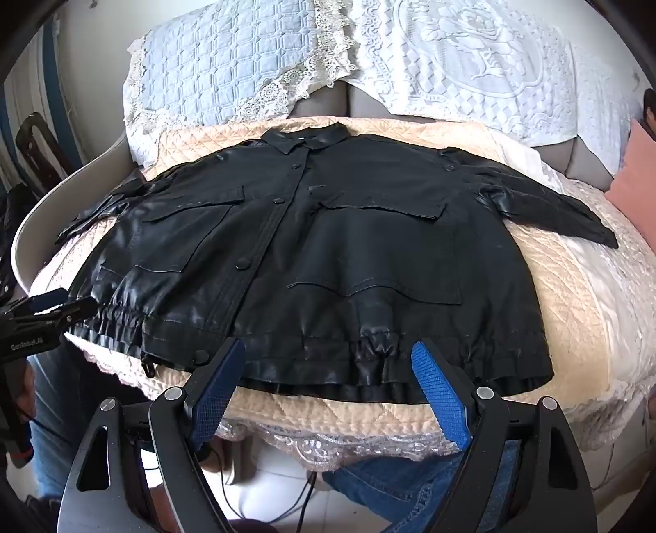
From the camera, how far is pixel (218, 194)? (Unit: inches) 14in
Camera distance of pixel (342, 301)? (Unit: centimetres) 20cm
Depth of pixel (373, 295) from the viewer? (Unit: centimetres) 20cm
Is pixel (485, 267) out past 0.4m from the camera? no
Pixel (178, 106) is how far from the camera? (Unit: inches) 19in
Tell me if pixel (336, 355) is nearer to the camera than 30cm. yes
